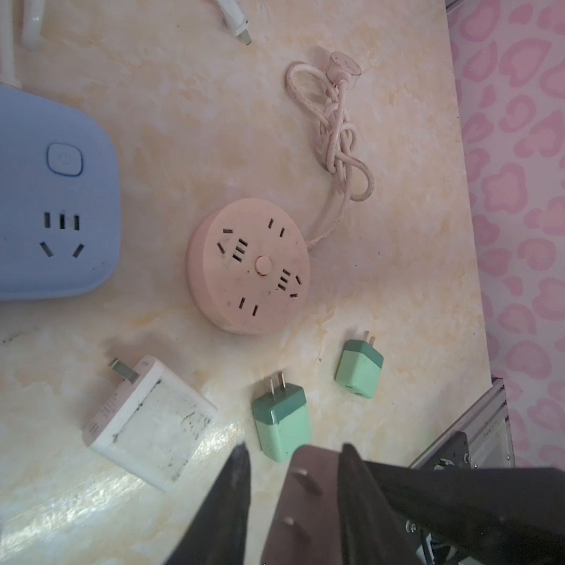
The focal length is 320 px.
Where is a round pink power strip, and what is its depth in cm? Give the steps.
Location: (249, 262)
Endpoints: (219, 210), (278, 328)
Size in pixels = √((278 − 219)² + (328 − 210)²) = 132 px
Physical size ≈ 9.5 cm
Depth = focal length × physical size ÷ size in pixels = 320 × 9.5 ÷ 132 = 23.0 cm
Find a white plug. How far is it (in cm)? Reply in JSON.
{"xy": [236, 20], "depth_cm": 25.7}
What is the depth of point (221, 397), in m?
0.248
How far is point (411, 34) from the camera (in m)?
0.497
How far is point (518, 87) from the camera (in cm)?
56.6
